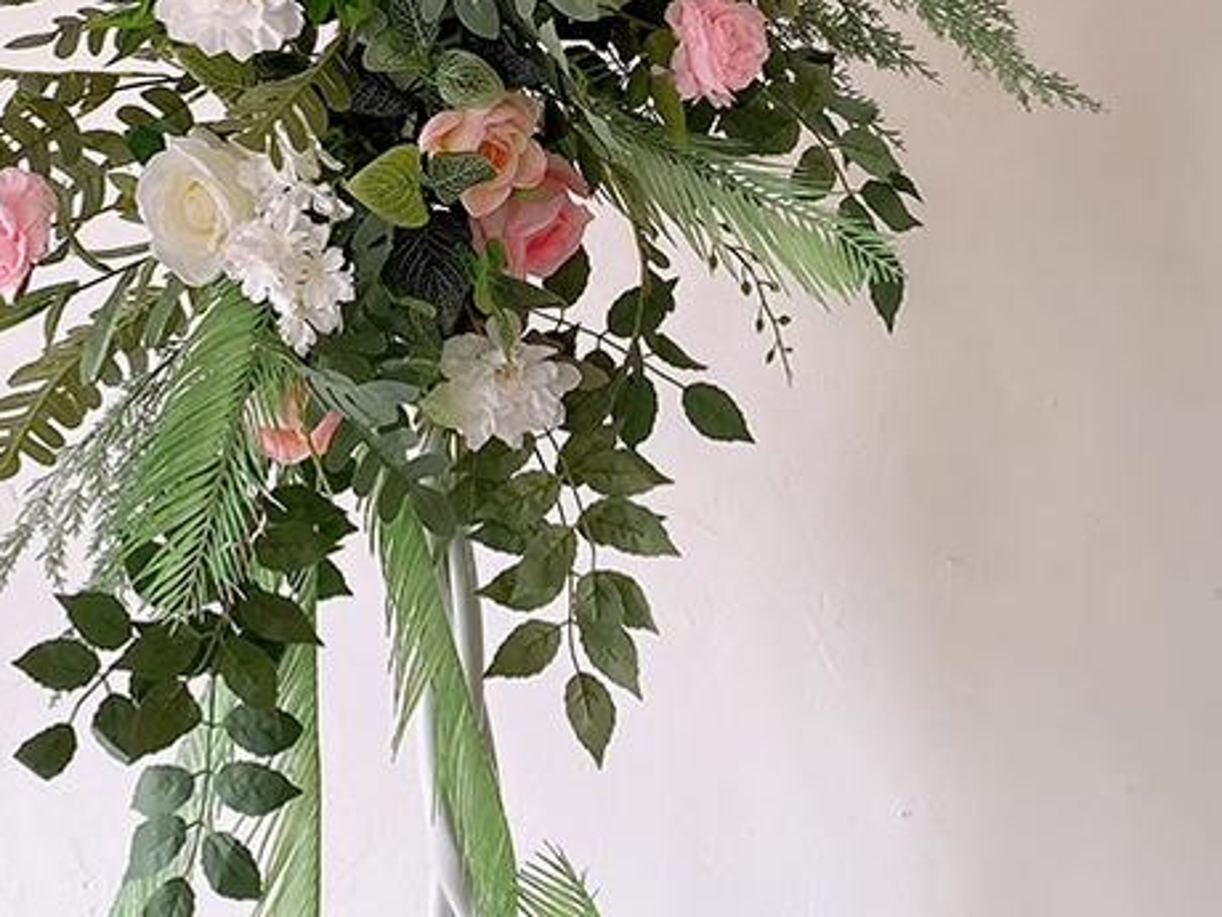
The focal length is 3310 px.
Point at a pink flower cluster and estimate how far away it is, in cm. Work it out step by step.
Pixel: (516, 184)
Opposite edges: (468, 107), (561, 264)
Span in pixels = sqrt((561 - 468)**2 + (264 - 107)**2) = 182 px
Real span ~ 11.1 cm
Depth = focal length * real span / span in pixels = 3310 * 11.1 / 182 = 201.9 cm
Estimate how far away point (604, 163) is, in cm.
203.7
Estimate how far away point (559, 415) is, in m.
2.019
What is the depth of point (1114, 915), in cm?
243.6
